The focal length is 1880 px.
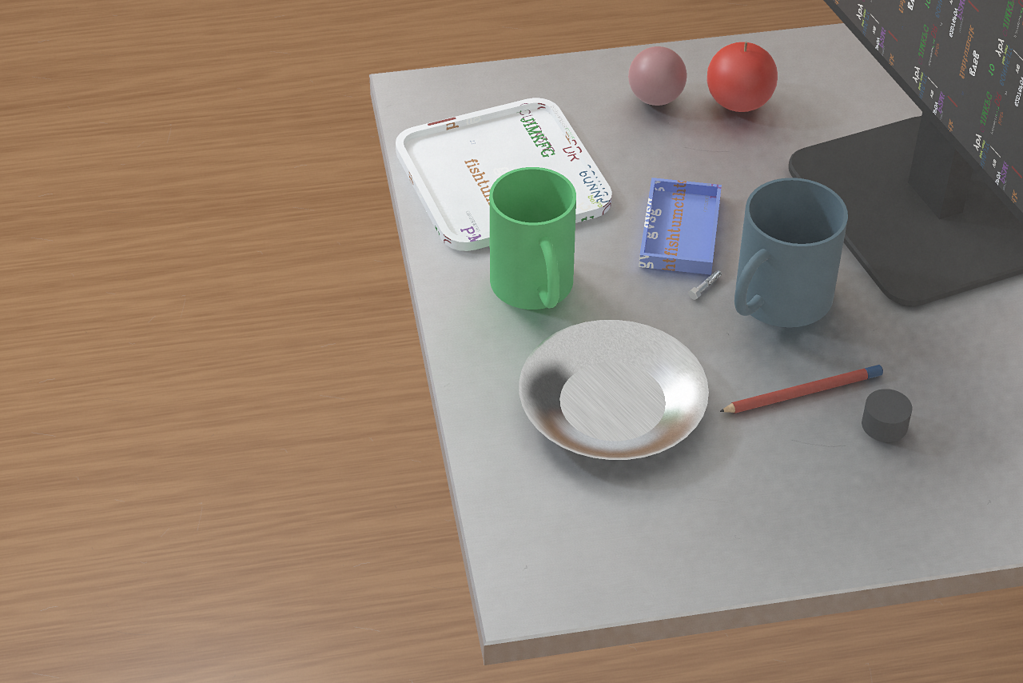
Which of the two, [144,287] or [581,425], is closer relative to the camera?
[581,425]

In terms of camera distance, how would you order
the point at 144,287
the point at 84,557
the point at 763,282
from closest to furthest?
the point at 763,282, the point at 84,557, the point at 144,287

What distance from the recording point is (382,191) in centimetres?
285.3

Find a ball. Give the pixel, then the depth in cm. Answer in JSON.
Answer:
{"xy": [657, 75], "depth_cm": 179.4}

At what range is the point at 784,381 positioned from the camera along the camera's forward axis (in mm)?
1582

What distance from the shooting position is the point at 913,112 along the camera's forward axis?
1.829 metres

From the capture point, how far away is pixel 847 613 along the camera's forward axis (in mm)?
2314

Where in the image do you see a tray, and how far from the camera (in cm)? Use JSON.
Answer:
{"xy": [487, 151], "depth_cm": 178.3}

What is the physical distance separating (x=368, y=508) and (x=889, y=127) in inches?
36.75

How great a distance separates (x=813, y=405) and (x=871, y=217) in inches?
9.25

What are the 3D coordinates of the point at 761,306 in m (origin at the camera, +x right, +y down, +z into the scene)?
(0.216, -0.030, 1.620)

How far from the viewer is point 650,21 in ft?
10.335

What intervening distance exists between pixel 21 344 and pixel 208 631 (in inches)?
22.79

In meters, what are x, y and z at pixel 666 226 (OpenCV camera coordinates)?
(0.142, -0.105, 1.711)

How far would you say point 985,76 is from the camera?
5.086 feet

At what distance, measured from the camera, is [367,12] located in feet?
10.391

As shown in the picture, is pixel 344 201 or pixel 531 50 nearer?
pixel 344 201

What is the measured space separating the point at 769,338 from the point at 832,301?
7.1 cm

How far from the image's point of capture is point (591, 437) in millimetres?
1533
